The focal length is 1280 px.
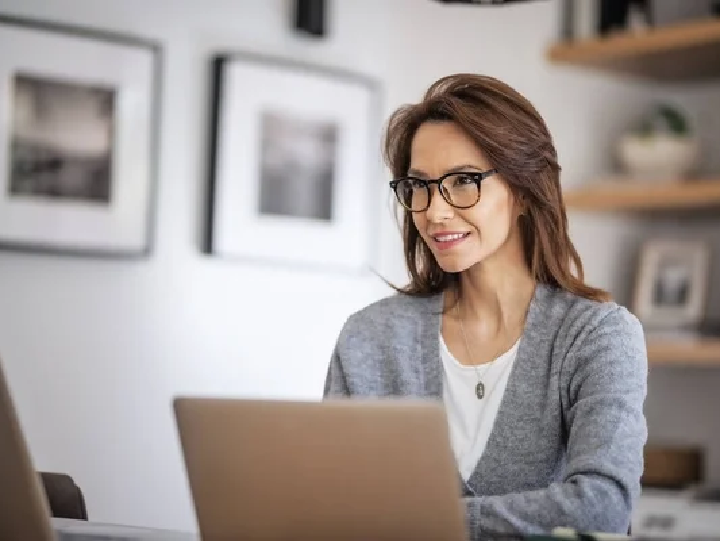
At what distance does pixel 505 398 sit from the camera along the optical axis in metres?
1.97

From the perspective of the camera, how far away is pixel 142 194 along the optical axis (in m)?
3.24

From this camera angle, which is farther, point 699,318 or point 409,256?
point 699,318

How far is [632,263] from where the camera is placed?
13.4 feet

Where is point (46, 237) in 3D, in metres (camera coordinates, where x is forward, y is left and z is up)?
(3.10, 0.75, 0.08)

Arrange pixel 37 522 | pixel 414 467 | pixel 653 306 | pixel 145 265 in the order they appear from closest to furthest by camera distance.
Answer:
pixel 414 467, pixel 37 522, pixel 145 265, pixel 653 306

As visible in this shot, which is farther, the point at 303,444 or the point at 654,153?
the point at 654,153

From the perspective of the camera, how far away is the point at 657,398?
3.99 meters

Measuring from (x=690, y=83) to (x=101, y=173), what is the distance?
194 centimetres

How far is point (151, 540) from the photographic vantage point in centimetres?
156

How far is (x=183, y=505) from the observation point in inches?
131

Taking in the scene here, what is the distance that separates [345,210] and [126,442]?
0.90 metres

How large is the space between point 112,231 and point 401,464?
2095 mm

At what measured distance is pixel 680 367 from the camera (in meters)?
3.97

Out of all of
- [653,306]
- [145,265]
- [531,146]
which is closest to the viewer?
[531,146]

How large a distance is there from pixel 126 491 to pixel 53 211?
28.5 inches

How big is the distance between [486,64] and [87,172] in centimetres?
131

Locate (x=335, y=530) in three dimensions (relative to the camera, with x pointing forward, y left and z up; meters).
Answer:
(1.28, 0.02, -0.26)

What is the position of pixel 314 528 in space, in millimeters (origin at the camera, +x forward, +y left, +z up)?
(1292, 46, -259)

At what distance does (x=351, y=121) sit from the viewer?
3614mm

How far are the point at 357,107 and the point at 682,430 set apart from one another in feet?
4.64

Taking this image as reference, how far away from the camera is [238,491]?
1.32m

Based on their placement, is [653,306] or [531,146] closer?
[531,146]
